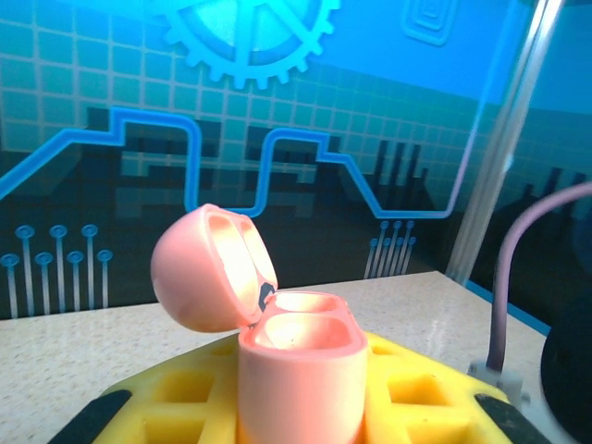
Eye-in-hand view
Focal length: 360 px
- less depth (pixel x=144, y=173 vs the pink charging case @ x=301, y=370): the pink charging case @ x=301, y=370
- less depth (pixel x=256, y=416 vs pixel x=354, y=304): pixel x=256, y=416
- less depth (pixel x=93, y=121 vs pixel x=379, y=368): pixel x=379, y=368
